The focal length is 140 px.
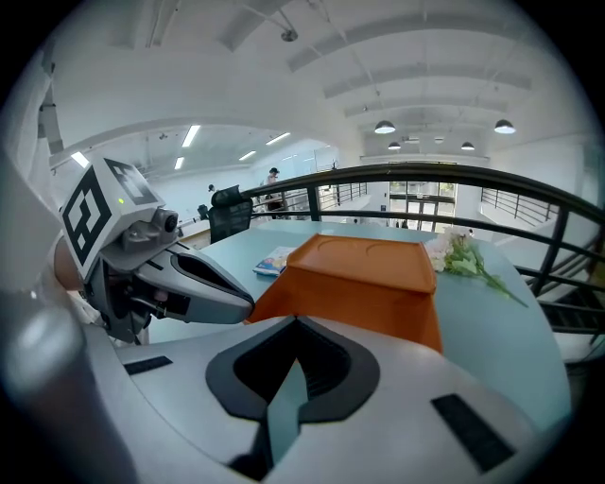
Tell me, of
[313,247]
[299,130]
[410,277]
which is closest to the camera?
[410,277]

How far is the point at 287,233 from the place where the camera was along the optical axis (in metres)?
0.645

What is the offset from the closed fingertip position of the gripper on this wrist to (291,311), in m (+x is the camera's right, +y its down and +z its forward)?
(-0.009, 0.063, 0.129)

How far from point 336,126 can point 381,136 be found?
1670 mm

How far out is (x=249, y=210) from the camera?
3.800 ft

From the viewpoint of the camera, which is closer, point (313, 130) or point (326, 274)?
point (326, 274)

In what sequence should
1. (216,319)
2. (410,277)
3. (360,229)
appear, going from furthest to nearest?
(360,229), (410,277), (216,319)

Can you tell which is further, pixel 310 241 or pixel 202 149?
pixel 202 149

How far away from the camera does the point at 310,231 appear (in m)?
0.622

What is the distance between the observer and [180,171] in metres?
3.066

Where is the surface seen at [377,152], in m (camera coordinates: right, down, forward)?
(2.731, -3.308, 4.182)

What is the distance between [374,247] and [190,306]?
29.7 centimetres

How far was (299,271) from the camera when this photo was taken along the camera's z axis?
0.260 m

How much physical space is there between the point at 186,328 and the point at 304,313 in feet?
0.799

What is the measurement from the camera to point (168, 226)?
0.110 metres

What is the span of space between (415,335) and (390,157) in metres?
5.876

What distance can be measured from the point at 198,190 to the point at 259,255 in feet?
15.209

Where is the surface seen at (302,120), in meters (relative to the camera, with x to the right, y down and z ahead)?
(0.025, -3.038, 2.802)

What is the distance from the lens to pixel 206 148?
10.529 feet

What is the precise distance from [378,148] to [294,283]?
5.820m

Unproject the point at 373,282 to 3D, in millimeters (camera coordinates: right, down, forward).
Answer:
(105, 53, 189)

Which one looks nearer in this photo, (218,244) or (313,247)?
(313,247)

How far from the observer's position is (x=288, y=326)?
9.1 cm

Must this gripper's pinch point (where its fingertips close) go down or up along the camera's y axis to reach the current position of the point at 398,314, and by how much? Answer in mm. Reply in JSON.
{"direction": "down", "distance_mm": 56}

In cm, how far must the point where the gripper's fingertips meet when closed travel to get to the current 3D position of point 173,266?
11.0

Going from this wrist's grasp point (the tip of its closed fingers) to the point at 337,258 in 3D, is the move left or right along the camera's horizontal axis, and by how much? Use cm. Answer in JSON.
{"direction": "right", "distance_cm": 7.5}

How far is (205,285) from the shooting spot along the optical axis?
107 mm
